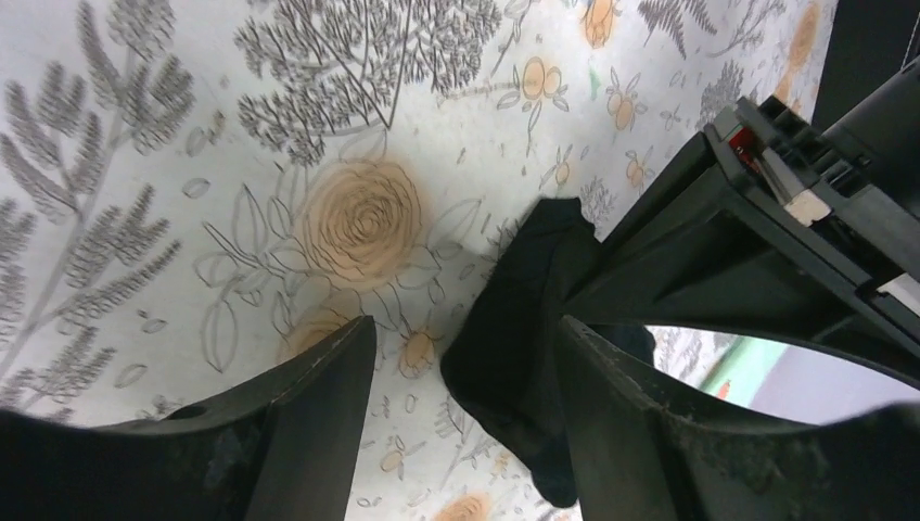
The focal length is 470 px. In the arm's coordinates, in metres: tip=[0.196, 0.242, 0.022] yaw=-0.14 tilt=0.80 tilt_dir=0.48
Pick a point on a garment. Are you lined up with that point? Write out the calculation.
Garment: pixel (496, 364)
Where the gripper would land if lowered straight down: (424, 299)
Error right in the image ≈ 0.007 m
Error up in the image ≈ -0.014 m
Image right, in the arm's axes = (cos(yaw), sin(yaw)) = (cos(-0.14), sin(-0.14)) = (0.990, -0.140)
Image up, in the arm's axes = (-sin(yaw), cos(yaw)) = (0.140, 0.990)
Move = error right * image right + error up * image up = 0.007 * (0.990, -0.140) + (-0.014) * (0.140, 0.990) = (0.005, -0.015) m
New position = tip + move = (0.196, 0.242) + (0.005, -0.015) = (0.201, 0.227) m
Distance to move = sqrt(0.005^2 + (-0.015)^2) = 0.016 m
Lined up (within 0.02 m)? 0.016 < 0.02, so yes
